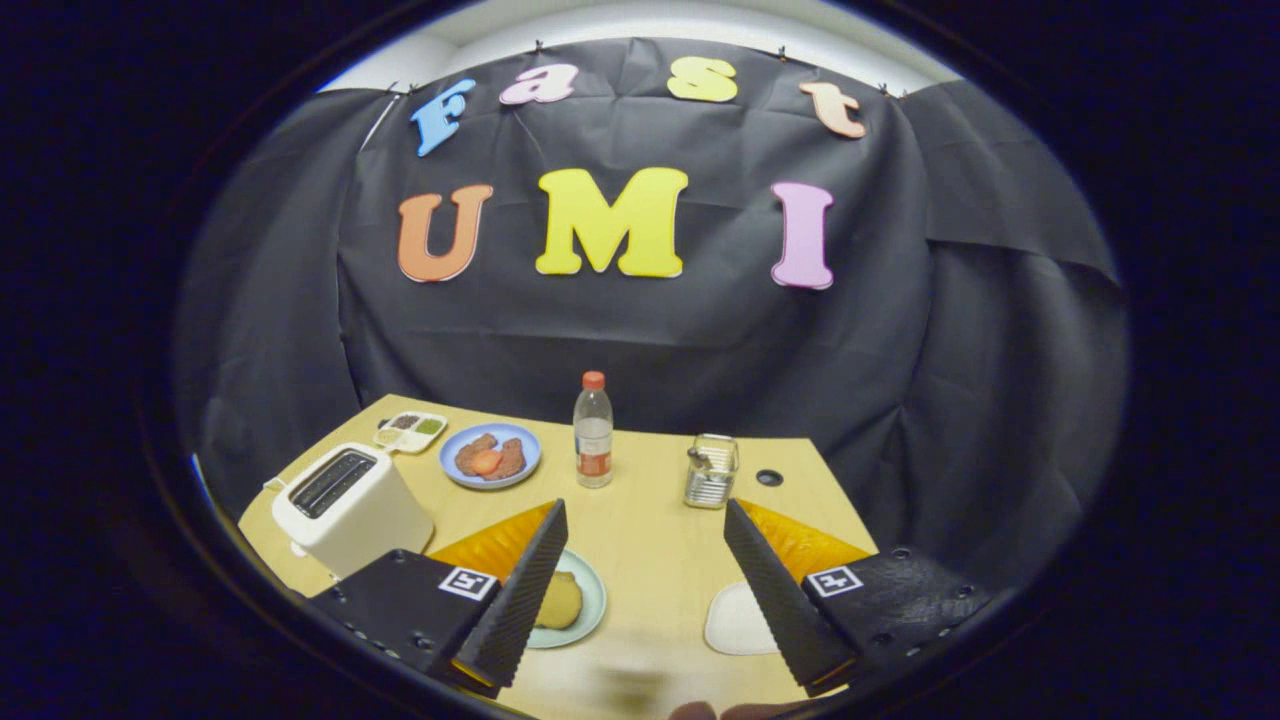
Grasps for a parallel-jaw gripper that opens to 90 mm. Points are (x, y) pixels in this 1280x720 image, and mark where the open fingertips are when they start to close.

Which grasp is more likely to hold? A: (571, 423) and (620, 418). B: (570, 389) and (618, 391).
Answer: B

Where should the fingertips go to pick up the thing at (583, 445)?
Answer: [[570, 392], [617, 391]]

